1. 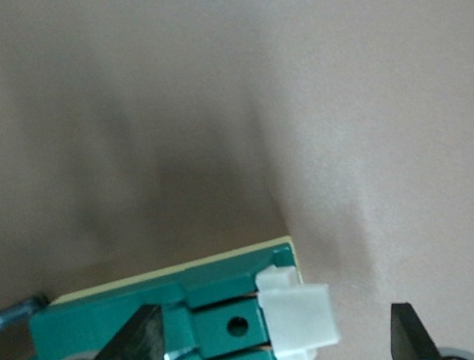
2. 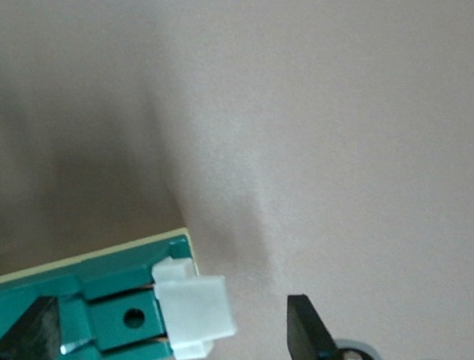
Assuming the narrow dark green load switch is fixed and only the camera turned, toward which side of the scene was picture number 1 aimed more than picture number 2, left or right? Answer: left
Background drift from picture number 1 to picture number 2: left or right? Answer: left
